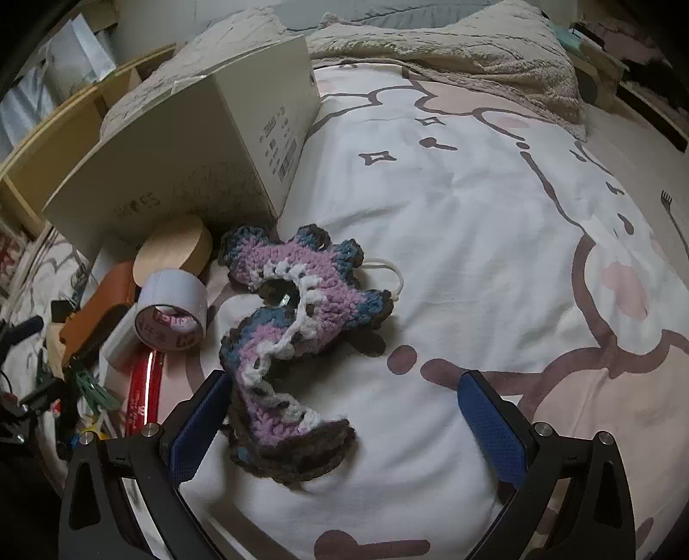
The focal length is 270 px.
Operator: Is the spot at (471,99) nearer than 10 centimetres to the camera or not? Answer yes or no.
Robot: no
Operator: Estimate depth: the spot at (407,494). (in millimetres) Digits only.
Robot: 78
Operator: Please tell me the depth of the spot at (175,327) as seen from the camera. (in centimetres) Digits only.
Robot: 14.2
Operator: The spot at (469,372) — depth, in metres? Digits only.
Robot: 0.093
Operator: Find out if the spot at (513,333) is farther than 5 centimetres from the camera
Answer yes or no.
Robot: yes
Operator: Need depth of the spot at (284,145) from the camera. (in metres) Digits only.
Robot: 0.186
